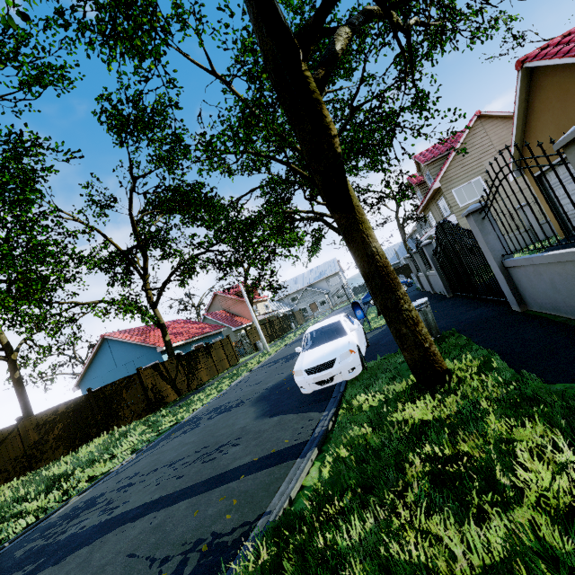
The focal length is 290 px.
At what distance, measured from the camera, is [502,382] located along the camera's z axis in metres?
3.55

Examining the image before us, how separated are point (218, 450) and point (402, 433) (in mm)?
4324

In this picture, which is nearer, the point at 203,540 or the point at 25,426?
the point at 203,540

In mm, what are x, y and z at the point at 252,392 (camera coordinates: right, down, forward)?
(-1278, 3868, 10625)

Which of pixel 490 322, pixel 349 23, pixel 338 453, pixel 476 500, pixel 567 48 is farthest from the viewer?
pixel 567 48

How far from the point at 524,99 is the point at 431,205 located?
16.4m

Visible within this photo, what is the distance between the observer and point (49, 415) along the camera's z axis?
14.0 metres

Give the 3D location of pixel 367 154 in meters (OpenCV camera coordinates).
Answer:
(4.38, -7.34, 15.82)

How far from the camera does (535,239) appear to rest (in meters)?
16.6

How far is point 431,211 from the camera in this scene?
2586cm

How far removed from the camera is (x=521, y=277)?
18.8 ft

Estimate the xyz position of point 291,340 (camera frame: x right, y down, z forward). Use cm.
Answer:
(36, 476, 2558)

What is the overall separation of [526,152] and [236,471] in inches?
545

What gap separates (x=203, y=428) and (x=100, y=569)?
192 inches

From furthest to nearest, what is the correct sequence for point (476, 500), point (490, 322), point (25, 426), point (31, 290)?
point (31, 290) > point (25, 426) > point (490, 322) > point (476, 500)

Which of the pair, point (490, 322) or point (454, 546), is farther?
point (490, 322)

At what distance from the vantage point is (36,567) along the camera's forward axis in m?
4.47

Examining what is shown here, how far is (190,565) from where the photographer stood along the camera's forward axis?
3061 millimetres

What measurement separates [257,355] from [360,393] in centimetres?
1970

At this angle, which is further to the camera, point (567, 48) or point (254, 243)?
point (254, 243)

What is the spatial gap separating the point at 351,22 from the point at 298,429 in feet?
23.8

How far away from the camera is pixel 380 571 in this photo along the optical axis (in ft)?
6.38

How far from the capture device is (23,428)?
1352 centimetres
